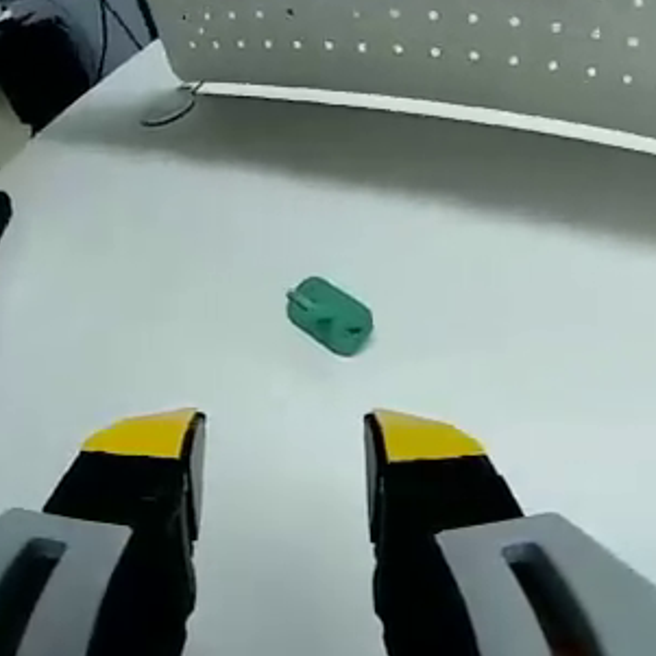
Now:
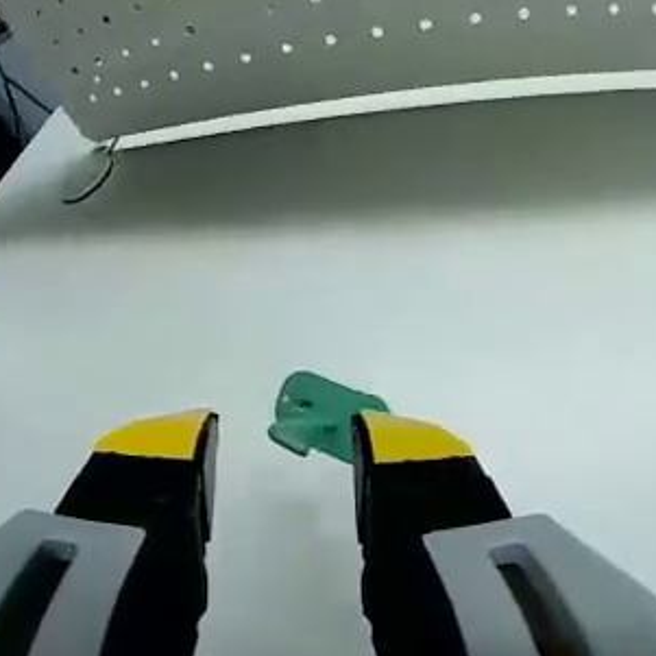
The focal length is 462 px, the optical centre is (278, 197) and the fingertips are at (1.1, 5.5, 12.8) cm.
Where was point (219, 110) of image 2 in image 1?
[296, 81]
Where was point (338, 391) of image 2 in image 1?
[343, 299]
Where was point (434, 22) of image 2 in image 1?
[481, 56]
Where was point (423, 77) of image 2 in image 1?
[464, 97]
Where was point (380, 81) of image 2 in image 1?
[431, 92]
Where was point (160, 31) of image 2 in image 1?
[265, 6]
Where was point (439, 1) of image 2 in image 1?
[488, 40]
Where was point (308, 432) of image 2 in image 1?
[310, 321]
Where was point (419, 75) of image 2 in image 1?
[461, 94]
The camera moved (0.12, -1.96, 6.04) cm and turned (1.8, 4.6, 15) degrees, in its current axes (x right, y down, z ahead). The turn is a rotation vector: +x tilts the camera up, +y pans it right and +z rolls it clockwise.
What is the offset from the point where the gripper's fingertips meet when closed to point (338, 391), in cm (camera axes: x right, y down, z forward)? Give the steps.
Same point in image 1: (343, 299)
Lens distortion: too large to triangulate
Estimated depth ≈ 14.5 cm
Right of the camera ≈ 2.0 cm
Down from the camera ≈ 6.5 cm
From the fingertips = (right, down, depth) - fingertips = (2.0, 6.5, 14.5) - (1.1, 5.5, 12.8) = (0.9, 1.0, 1.7) cm
Is that point where the fingertips would close? no
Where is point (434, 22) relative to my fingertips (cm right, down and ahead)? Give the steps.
Same point in image 1: (481, 56)
Lens distortion: too large to triangulate
Estimated depth ≈ 21.2 cm
Right of the camera ≈ 7.9 cm
Down from the camera ≈ -8.8 cm
From the fingertips = (right, down, depth) - fingertips = (7.9, -8.8, 21.2) - (1.1, 5.5, 12.8) = (6.8, -14.3, 8.4) cm
Is that point where the fingertips would close? no
